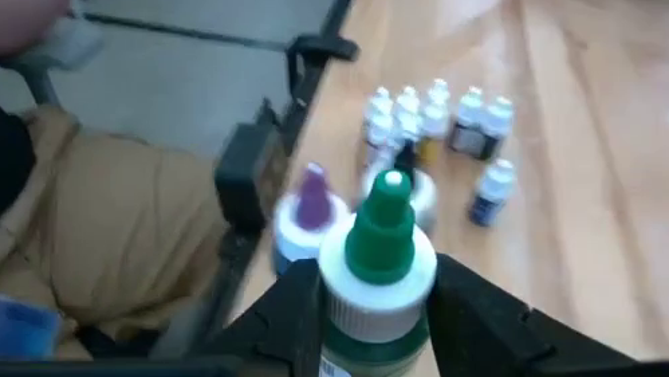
Need the camera-distance difference: the surface at x=225, y=22 minus the surface at x=79, y=51. (in inches) Round it. Number only.
Answer: 55
For this image, determine the depth of the white collar at x=373, y=311. (in inches) Round it. Number only.
Answer: 3
depth of the purple-capped bottle at x=307, y=208
(in inches) Round it. Number only.
Answer: 6
What is the depth value of the green-capped bottle at x=378, y=275? (in inches) Round it. Number only.
Answer: 3
